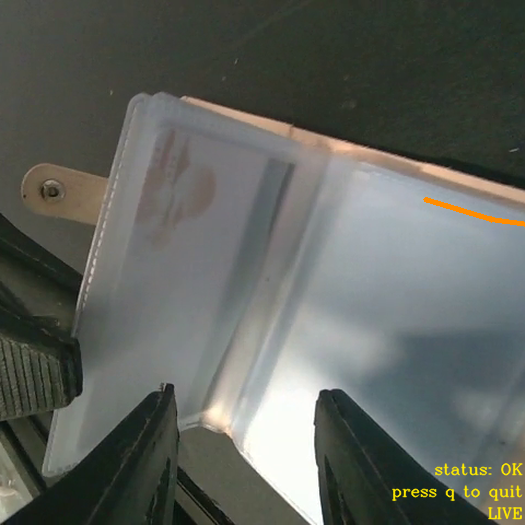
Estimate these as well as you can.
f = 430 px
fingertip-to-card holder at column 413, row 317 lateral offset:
right: 1.7 inches
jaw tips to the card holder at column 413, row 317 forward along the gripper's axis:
0.9 inches
